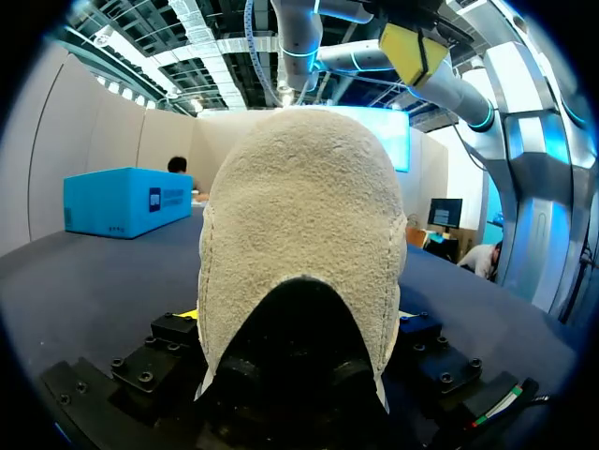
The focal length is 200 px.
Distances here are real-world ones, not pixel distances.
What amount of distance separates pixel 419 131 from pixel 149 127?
3481 millimetres

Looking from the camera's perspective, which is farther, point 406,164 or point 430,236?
point 430,236

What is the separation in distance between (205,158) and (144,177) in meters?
2.207

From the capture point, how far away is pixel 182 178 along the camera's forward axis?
0.525 m

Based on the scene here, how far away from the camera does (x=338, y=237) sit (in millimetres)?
49

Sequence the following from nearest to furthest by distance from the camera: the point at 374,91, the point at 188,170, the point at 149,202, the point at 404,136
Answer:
the point at 149,202
the point at 404,136
the point at 188,170
the point at 374,91

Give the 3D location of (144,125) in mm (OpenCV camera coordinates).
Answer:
(-1839, -1252, 1588)

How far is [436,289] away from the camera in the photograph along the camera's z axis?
0.205 meters

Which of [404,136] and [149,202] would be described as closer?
[149,202]

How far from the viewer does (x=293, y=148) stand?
0.050 m

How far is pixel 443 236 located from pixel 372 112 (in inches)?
64.73

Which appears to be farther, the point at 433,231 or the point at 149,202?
the point at 433,231

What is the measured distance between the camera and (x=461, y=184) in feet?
7.231

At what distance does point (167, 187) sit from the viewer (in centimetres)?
43.3

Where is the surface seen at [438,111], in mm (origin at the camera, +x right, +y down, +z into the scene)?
(2691, -2266, 2556)

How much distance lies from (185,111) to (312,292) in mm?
6026

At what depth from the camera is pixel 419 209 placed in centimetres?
225.6

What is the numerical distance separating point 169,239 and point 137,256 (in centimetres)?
11.0

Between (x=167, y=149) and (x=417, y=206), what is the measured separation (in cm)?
329.6

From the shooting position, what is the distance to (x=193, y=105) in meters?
4.057

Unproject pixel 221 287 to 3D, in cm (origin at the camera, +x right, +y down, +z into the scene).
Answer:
(-2.1, 1.6, 4.9)

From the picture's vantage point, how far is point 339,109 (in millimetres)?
1726

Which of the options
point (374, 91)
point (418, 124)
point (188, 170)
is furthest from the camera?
point (374, 91)
